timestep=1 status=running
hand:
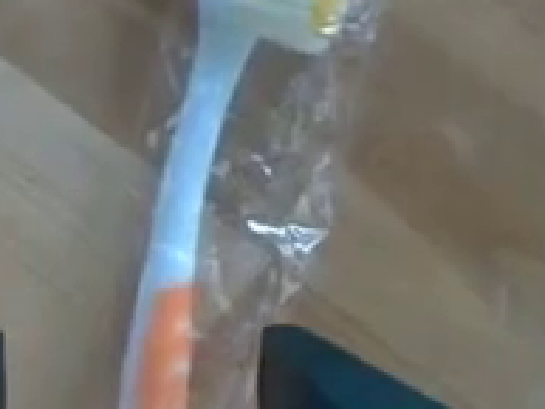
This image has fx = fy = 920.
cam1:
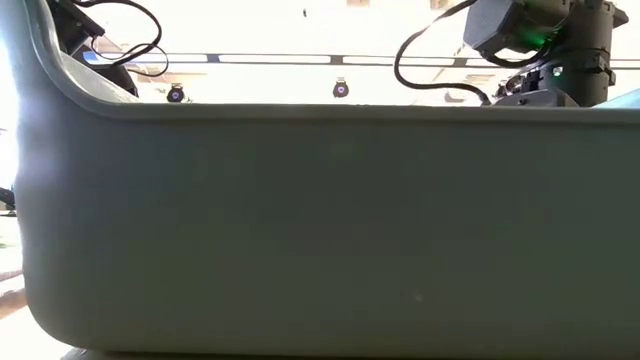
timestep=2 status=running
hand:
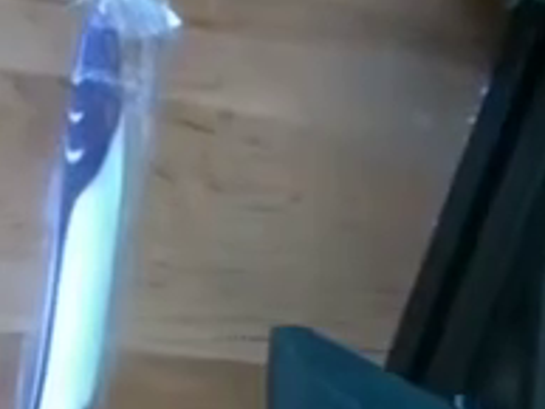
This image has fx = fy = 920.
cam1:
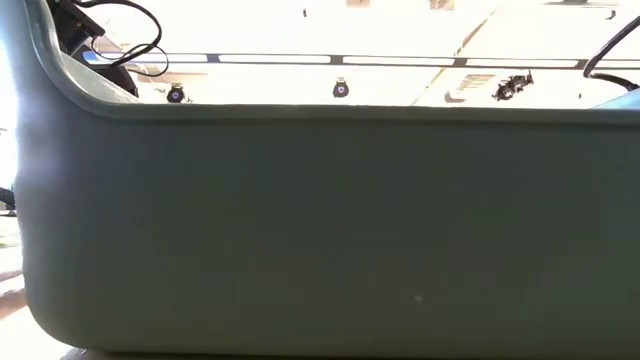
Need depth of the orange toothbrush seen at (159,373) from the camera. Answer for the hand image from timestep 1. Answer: The camera is 132 mm from the orange toothbrush seen at (159,373).
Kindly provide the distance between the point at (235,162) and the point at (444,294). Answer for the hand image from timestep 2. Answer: Roughly 40 mm in a straight line.
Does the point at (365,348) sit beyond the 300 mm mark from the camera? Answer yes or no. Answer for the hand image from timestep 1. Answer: No.
